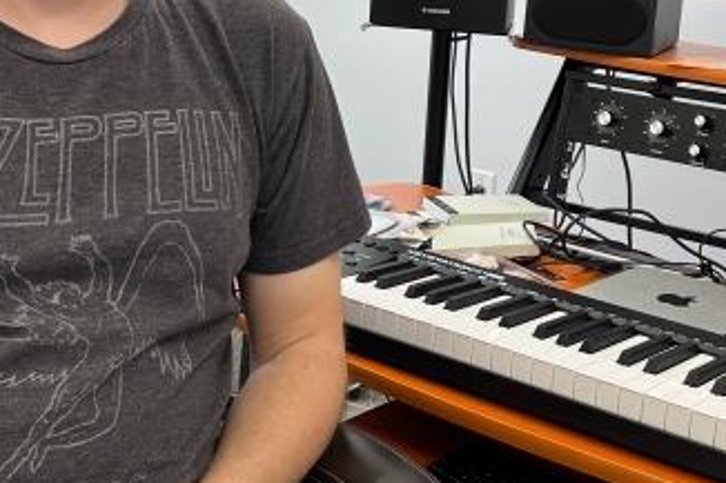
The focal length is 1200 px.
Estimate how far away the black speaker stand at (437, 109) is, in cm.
213.3
